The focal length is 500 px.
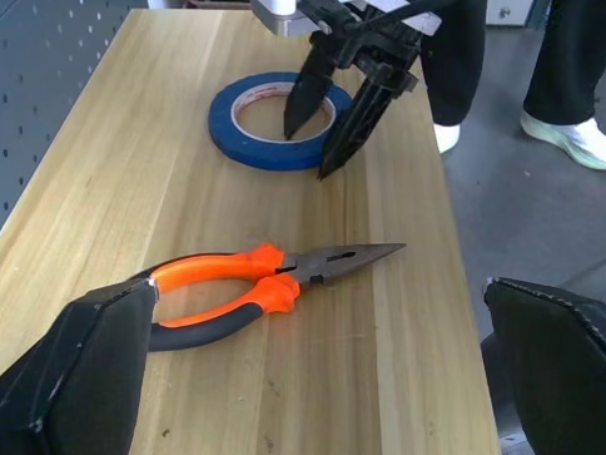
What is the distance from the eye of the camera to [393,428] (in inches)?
9.07

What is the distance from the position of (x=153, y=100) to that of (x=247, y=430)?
0.283 m

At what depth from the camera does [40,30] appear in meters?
0.349

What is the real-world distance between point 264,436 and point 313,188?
170 millimetres

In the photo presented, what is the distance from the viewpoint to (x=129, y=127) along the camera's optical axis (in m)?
0.378

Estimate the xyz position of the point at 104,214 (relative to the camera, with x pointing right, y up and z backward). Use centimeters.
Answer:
(-12.8, 0.8, -31.2)

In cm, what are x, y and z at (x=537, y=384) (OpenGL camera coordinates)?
(4.1, -2.7, -8.5)

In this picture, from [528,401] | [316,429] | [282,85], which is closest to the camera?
[528,401]

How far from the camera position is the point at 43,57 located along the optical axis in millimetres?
354

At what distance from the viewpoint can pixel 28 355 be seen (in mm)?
68

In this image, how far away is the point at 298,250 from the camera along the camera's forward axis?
299mm

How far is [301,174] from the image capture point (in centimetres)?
34.8

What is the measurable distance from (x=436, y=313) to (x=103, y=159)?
0.250m

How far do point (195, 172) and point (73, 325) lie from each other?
281 mm

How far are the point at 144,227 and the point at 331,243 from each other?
0.117 metres

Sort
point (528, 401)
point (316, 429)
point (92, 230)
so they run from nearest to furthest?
point (528, 401) < point (316, 429) < point (92, 230)

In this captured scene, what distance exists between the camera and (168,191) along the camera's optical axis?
32.9 cm

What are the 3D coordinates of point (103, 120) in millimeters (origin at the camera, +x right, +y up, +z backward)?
(-157, 84, -383)

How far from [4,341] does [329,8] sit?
242 mm

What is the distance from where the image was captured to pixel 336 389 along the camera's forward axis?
0.793ft

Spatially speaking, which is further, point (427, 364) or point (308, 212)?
point (308, 212)

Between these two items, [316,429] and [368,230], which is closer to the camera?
[316,429]

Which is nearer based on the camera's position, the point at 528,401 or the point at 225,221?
the point at 528,401
